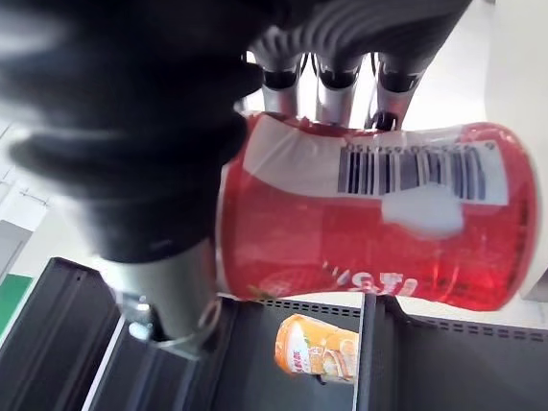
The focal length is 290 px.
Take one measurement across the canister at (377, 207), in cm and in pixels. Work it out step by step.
True span ≈ 5.1 cm
Edges: (373, 292), (381, 132)
Span in the image = sqrt((381 - 373)^2 + (292 - 132)^2) = 160 px
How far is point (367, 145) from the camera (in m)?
0.093
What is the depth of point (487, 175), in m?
0.084
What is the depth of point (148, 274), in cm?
6.3
